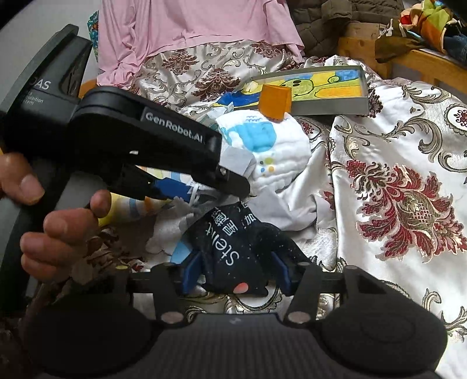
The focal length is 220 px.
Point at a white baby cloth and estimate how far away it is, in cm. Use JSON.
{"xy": [279, 146], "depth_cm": 24.7}
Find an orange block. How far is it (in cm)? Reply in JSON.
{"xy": [274, 103], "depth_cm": 24.9}
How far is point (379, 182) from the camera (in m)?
0.24
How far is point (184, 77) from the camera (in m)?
0.69
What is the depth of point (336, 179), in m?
0.26
